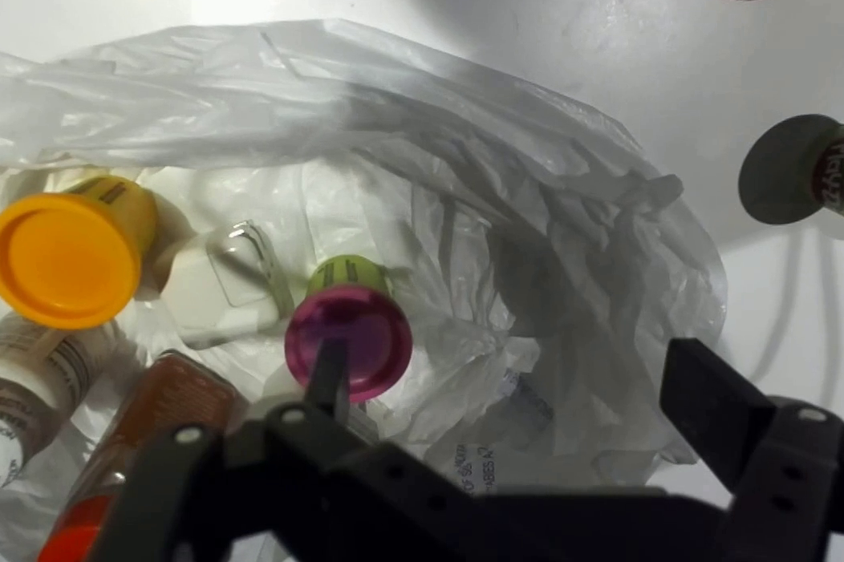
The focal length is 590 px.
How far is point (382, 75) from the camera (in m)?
0.214
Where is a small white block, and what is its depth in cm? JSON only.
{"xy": [223, 285], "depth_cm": 24.5}
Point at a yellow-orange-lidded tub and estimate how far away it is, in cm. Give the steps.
Location: (66, 258)
Opposite edges: (57, 193), (95, 325)
Size in pixels = sqrt((95 - 57)**2 + (325 - 193)**2) = 137 px
True size ~ 5.0 cm
Depth = focal length * true size / size in pixels = 590 * 5.0 / 137 = 21.5 cm
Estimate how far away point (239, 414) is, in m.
0.290
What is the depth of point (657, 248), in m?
0.215
